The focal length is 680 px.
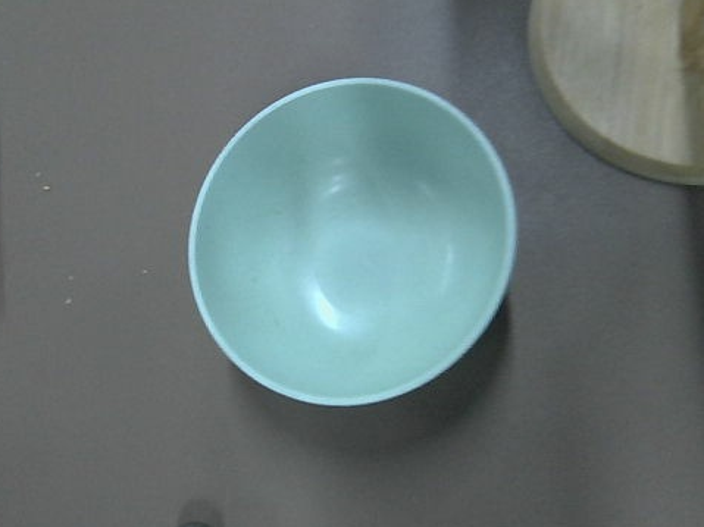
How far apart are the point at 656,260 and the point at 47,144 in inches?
12.75

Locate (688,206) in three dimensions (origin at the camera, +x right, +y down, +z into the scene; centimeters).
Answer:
(14.6, -2.5, 29.9)

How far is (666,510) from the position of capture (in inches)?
10.98

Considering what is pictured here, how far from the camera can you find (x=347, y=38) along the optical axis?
35.2 centimetres

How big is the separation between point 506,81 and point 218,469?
0.23 meters

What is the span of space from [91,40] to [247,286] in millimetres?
193

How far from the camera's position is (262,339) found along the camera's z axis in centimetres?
29.4

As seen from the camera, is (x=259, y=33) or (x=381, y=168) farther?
(x=259, y=33)

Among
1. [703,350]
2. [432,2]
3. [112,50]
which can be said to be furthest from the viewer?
[112,50]

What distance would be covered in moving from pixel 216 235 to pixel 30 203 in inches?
5.86

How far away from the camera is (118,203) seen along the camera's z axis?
1.200ft

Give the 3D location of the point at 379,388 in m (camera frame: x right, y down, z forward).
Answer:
(0.011, 0.049, 0.266)

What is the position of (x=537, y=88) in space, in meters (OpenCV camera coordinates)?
(0.087, -0.083, 0.324)

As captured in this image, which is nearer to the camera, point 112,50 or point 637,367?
point 637,367

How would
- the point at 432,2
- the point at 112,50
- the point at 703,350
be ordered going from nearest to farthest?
the point at 703,350, the point at 432,2, the point at 112,50

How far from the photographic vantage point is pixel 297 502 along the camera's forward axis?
31.4 cm

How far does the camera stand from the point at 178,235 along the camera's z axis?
354mm

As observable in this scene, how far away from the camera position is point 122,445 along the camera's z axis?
0.34 meters

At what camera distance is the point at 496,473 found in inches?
11.67

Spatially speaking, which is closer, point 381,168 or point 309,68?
point 381,168

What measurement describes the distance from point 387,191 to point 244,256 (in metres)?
0.07

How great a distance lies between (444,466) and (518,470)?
3.2cm

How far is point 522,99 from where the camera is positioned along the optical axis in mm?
325
